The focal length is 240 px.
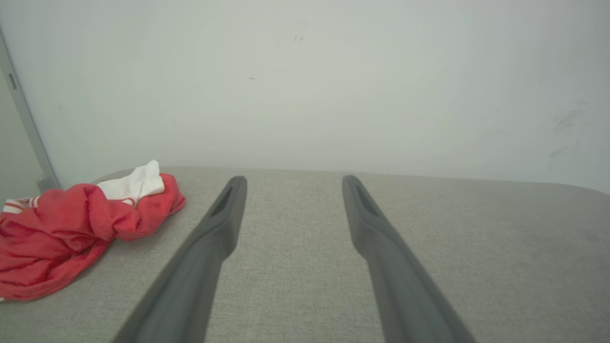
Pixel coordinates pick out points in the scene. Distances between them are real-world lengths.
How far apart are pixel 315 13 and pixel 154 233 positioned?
0.52 m

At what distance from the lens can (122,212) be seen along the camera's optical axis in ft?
0.84

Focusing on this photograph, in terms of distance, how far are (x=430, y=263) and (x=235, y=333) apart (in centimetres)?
22.1

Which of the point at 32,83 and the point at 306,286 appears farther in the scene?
the point at 32,83

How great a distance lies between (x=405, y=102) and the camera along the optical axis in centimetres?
60.5

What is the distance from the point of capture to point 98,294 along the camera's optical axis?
231 millimetres

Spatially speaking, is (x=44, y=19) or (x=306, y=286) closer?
(x=306, y=286)

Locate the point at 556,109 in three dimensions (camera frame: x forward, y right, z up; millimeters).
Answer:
(615, 668, 166)

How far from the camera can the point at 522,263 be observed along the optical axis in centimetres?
29.0

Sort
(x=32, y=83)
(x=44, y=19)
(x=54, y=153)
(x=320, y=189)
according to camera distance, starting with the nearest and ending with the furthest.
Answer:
1. (x=320, y=189)
2. (x=44, y=19)
3. (x=32, y=83)
4. (x=54, y=153)

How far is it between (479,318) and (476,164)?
0.58m

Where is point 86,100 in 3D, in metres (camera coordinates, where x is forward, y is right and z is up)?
(0.596, -0.564, 0.183)

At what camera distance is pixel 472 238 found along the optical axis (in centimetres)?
32.4

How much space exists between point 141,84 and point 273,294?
60.6 centimetres

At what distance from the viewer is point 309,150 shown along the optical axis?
659 millimetres

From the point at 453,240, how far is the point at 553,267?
0.390 feet

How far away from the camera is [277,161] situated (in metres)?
0.67

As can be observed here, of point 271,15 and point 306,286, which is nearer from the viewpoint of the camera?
point 306,286

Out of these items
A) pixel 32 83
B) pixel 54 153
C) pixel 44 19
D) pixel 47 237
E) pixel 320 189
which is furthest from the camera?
pixel 54 153

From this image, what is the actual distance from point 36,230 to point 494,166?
94.4 cm

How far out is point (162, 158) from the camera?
670 millimetres

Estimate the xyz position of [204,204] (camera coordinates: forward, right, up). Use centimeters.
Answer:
(36.8, -15.3, -5.1)

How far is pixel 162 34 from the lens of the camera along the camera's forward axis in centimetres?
53.1
